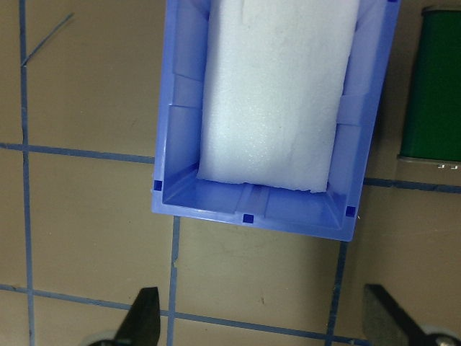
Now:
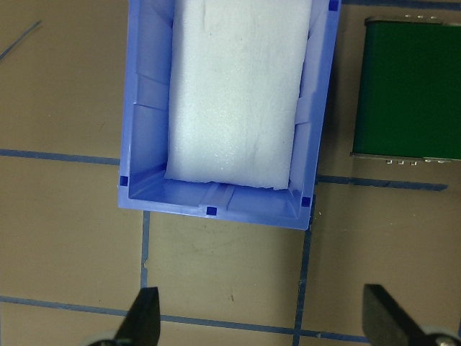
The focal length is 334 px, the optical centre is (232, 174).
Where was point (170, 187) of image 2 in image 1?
[202, 189]
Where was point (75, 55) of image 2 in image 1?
[106, 49]
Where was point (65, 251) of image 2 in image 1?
[95, 247]
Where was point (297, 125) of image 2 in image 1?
[339, 124]
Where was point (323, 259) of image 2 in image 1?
[360, 266]
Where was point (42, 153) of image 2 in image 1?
[74, 149]
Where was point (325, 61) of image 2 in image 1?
[379, 59]
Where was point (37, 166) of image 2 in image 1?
[68, 162]
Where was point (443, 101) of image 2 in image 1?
out of view
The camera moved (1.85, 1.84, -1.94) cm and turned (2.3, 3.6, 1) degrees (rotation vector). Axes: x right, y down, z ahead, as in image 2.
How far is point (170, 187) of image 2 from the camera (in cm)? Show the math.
Match in image 1: (202, 189)
Lens distortion: small
Corrected for the turn = (202, 189) rotated by (-2.3, -3.6, -1) degrees = (181, 203)
Parallax in y = 203 - 187 = 16 px
Pixels from centre = 203 - 174 = 29 px
Depth = (focal length * move down - pixels from centre * move ahead) / parallax = (334 * 1.84 - 29 * (-1.94)) / 16 = (614.56 - (-56.26)) / 16 = 670.82 / 16 = 41.9 cm
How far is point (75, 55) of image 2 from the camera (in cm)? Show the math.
Match in image 1: (106, 49)
Lens distortion: small
Corrected for the turn = (106, 49) rotated by (-2.3, -3.6, -1) degrees = (81, 63)
Parallax in y = 63 - 55 = 8 px, too small to triangulate
Depth by eye: about 47.1 cm
